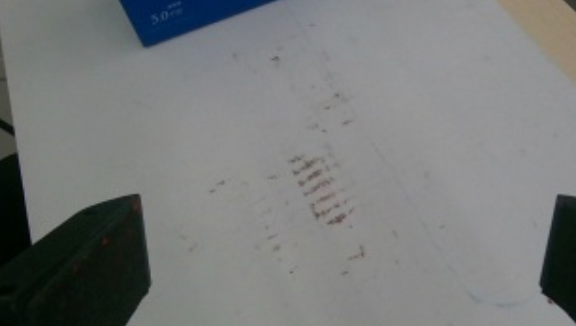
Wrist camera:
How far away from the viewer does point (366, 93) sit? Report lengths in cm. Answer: About 39.3 centimeters
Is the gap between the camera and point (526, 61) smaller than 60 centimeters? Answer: Yes
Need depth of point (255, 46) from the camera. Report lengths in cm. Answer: About 43.0 centimeters
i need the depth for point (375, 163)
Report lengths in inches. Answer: About 14.1 inches
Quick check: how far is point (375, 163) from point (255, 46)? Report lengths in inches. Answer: About 7.0 inches
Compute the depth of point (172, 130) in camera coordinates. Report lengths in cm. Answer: About 38.7 centimeters
